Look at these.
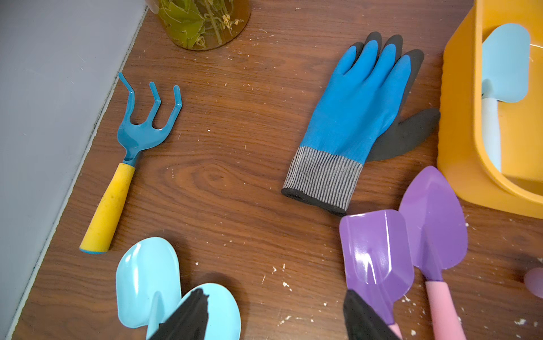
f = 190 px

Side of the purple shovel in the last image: right.
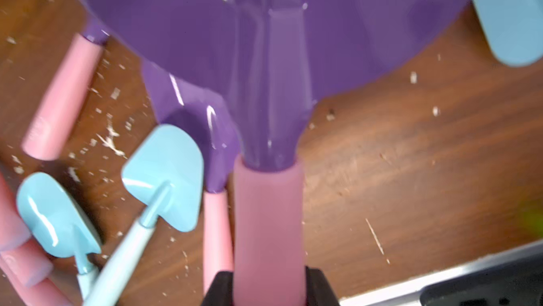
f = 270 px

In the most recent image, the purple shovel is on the left.
